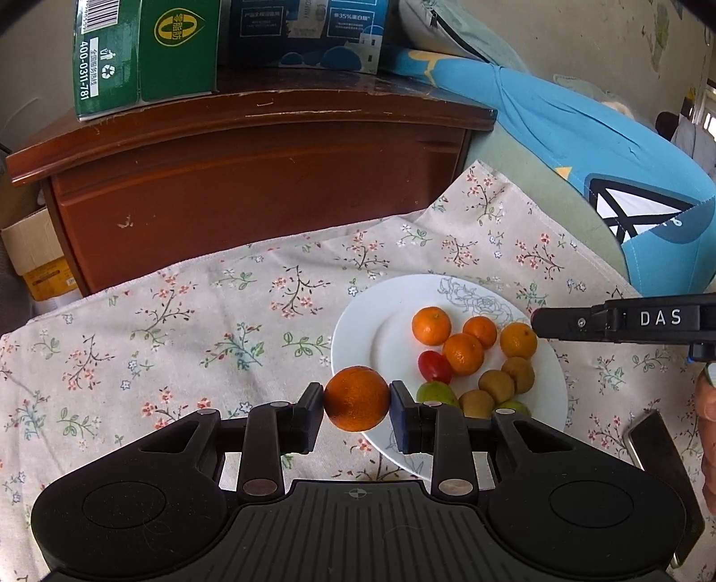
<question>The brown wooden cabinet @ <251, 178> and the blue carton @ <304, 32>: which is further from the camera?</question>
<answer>blue carton</answer>
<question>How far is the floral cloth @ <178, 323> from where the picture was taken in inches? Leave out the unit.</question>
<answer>10.0</answer>
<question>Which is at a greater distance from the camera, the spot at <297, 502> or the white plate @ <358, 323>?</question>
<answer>white plate @ <358, 323></answer>
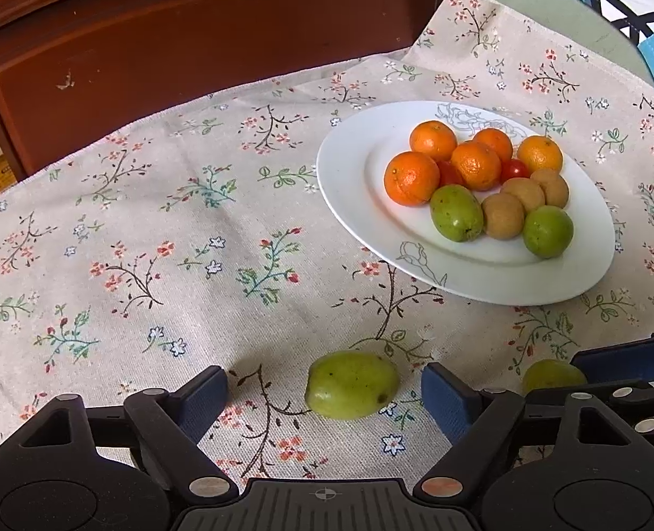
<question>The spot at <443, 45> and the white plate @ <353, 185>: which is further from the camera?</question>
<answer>spot at <443, 45></answer>
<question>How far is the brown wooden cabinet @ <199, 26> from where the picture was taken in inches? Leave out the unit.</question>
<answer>10.4</answer>
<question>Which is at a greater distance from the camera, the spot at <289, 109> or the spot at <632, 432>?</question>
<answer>spot at <289, 109></answer>
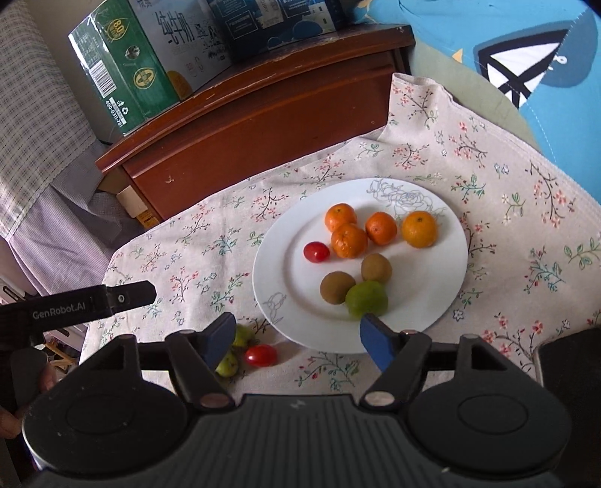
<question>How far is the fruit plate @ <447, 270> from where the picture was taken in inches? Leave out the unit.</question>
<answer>8.2</answer>
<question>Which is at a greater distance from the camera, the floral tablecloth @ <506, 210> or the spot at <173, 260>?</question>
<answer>spot at <173, 260></answer>
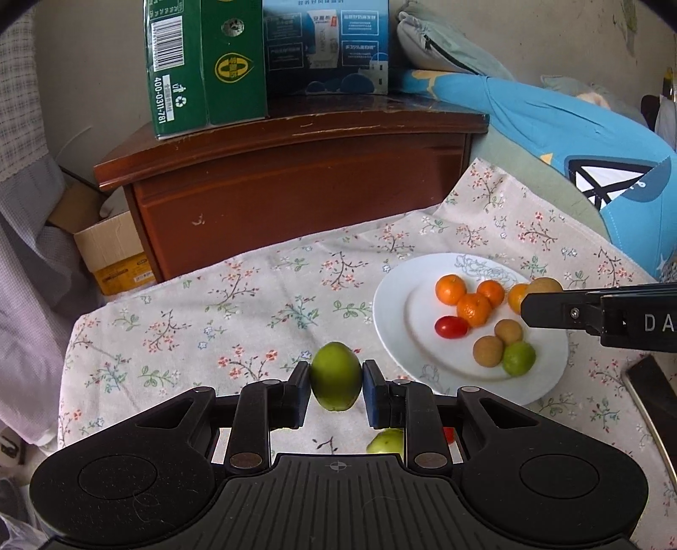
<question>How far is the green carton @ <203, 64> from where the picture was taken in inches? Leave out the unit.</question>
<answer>8.4</answer>
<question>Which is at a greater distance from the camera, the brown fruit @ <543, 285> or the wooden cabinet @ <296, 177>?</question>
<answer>wooden cabinet</answer>
